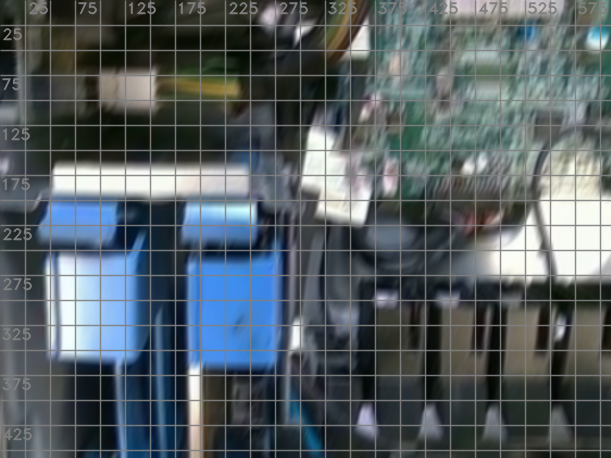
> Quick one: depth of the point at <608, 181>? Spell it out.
thirty-one centimetres
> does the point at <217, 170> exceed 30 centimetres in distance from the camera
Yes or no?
no
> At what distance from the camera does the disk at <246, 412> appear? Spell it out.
eighteen centimetres
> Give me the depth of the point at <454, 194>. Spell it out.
thirty centimetres
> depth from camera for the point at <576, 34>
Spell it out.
twenty-nine centimetres
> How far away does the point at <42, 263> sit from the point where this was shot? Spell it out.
eighteen centimetres
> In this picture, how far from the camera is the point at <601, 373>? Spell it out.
twenty-four centimetres
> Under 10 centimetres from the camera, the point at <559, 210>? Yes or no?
no
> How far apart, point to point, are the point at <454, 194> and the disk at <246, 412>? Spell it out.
sixteen centimetres
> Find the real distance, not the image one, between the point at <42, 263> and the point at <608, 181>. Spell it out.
twenty-three centimetres
